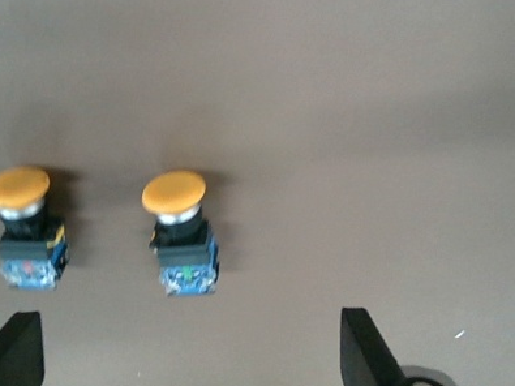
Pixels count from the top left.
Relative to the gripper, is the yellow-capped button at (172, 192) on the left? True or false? True
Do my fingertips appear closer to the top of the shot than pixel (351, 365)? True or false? True
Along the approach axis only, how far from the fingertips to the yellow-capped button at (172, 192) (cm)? 14.4 centimetres
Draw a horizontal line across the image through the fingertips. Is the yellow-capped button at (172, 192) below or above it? Above
